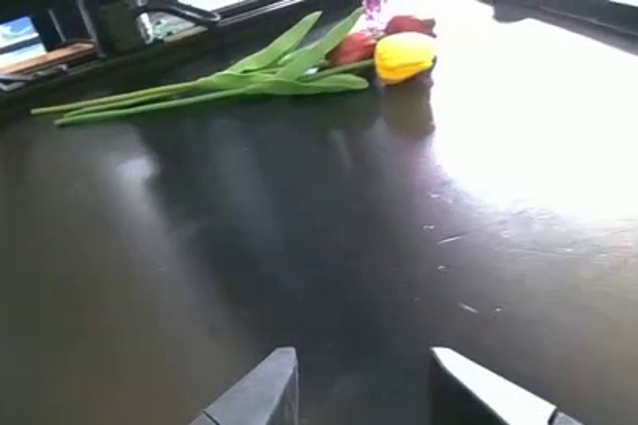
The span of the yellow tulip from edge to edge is 4.8 centimetres.
